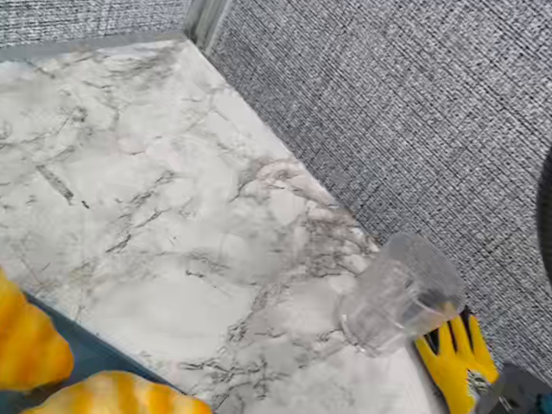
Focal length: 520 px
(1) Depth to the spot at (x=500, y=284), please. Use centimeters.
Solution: Close to 60.7 centimeters.
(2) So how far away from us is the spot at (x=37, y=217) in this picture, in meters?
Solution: About 0.409 meters from the camera.
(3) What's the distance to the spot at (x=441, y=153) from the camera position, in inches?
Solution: Close to 23.9 inches.
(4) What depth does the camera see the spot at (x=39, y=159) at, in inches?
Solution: It's about 17.6 inches away.
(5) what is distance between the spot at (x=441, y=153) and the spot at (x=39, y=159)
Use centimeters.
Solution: They're about 42.4 centimeters apart.
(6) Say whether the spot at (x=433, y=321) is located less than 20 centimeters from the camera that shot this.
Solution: No.
